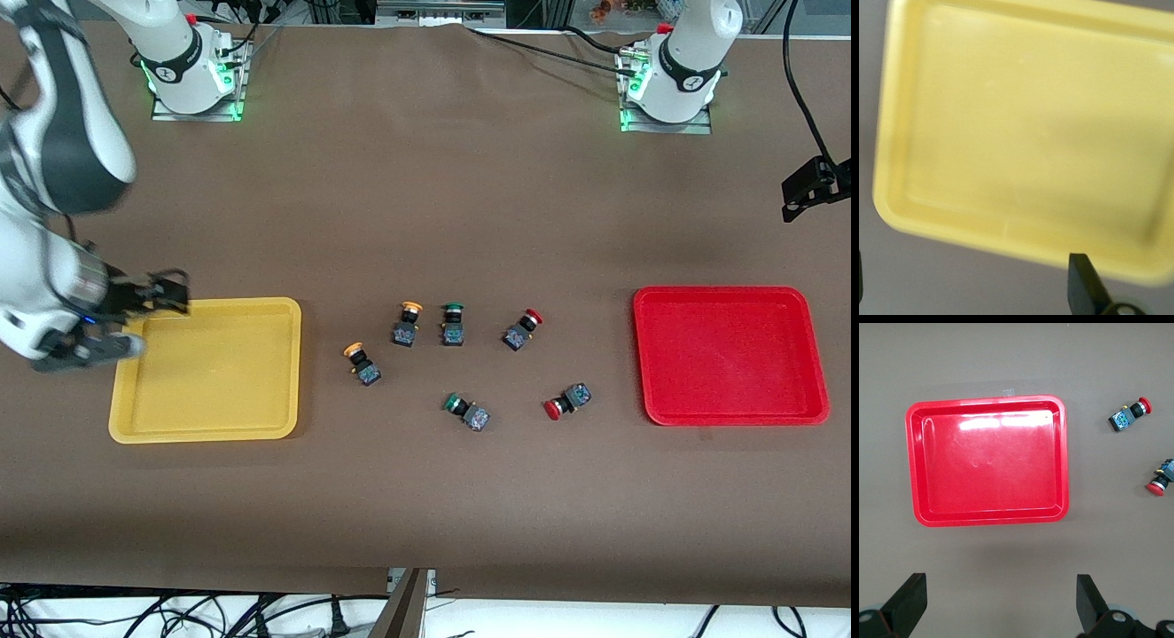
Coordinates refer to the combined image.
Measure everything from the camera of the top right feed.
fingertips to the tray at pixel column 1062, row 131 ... 9.0 in
